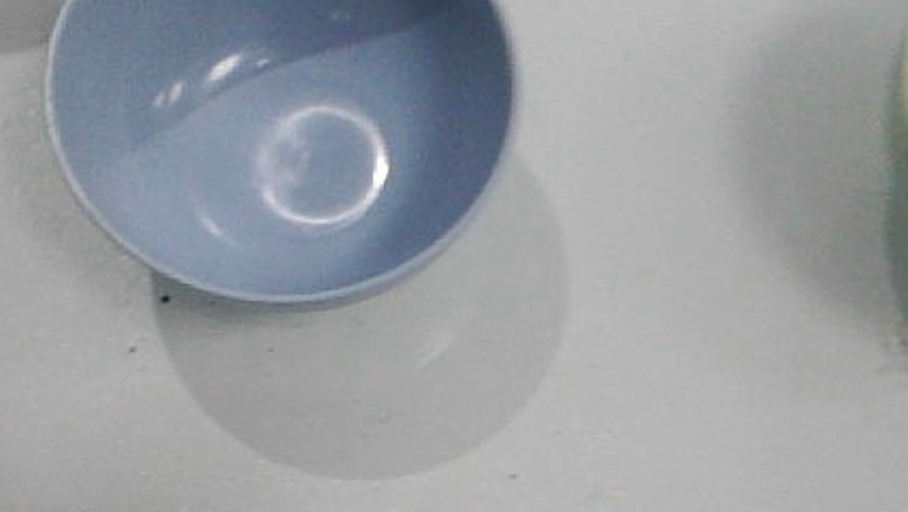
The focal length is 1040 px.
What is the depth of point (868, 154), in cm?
35.3
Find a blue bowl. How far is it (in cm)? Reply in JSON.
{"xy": [282, 97], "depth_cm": 35.0}
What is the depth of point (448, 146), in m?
0.329
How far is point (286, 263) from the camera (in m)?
0.336
